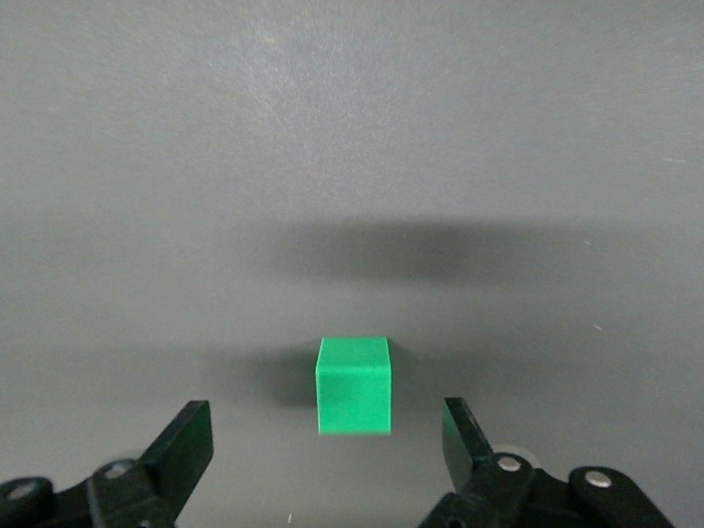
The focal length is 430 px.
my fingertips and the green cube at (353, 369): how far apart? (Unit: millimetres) From the fingertips, the distance to the green cube at (353, 369) comes to 34 millimetres.
